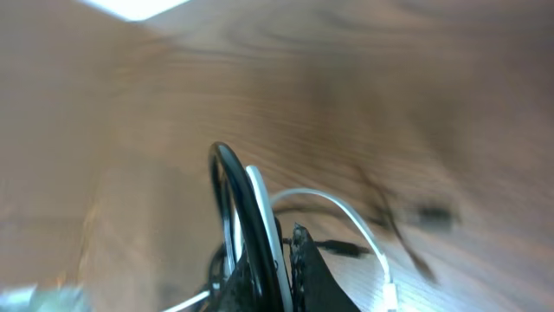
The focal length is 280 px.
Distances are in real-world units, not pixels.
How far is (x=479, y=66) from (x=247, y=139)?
268 mm

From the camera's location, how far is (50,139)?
75.0 centimetres

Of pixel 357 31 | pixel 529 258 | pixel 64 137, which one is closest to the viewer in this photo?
pixel 529 258

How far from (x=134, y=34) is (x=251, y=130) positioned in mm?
611

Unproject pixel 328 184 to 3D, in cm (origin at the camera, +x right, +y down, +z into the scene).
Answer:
(5.6, 3.1, 29.3)

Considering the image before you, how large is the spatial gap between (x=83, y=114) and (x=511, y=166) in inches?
36.74

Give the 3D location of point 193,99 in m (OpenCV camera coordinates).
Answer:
(-0.146, -0.100, 0.506)

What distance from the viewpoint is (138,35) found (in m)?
0.755

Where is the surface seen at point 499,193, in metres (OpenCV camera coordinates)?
(0.159, 0.028, 0.197)

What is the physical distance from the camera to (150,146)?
605 millimetres

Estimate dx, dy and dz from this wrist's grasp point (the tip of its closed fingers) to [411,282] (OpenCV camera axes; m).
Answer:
(0.112, 0.069, 0.133)

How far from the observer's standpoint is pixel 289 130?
0.339m

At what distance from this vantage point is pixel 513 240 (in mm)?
189

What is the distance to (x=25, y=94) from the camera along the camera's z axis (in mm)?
699

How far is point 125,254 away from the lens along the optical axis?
62.8 centimetres

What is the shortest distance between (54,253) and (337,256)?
89.3cm

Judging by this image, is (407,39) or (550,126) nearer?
(550,126)

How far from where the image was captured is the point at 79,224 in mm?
830

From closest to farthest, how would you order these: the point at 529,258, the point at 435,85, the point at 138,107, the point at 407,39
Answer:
the point at 529,258
the point at 435,85
the point at 407,39
the point at 138,107

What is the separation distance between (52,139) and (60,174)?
9.9 cm

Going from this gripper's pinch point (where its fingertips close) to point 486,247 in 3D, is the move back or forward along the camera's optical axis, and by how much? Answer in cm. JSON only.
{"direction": "forward", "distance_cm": 10.3}

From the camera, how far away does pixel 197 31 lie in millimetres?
528

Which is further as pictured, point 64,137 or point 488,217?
point 64,137

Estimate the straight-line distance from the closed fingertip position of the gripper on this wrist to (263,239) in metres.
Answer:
0.020

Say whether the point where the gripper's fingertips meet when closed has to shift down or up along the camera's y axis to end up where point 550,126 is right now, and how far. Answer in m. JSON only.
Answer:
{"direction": "up", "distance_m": 0.054}

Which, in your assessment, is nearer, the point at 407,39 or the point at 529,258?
the point at 529,258

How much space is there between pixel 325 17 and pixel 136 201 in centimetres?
53.7
